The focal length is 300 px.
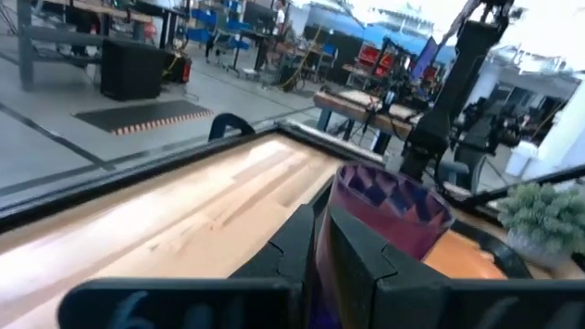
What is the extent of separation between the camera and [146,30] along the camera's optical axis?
156.92 inches

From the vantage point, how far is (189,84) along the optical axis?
14.020ft

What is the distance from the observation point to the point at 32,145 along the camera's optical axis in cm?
193.8

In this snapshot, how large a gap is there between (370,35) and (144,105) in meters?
3.242

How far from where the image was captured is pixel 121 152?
2.193 meters

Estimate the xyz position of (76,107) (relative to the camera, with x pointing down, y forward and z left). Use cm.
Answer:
(-51.1, 267.0, 192.7)

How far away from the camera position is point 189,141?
2.698 meters

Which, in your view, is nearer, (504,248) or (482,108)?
(504,248)

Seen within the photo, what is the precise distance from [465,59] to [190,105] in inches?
136.48

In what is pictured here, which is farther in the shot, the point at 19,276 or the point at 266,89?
the point at 266,89

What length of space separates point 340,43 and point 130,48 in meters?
2.928

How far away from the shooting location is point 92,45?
10.228 ft

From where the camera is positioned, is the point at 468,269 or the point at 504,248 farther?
the point at 504,248

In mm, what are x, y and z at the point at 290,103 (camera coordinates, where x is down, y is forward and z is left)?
(-993, 4894, 36)

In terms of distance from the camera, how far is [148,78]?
3.303 meters

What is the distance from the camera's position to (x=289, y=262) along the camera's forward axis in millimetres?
63

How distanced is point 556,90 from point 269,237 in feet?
16.678
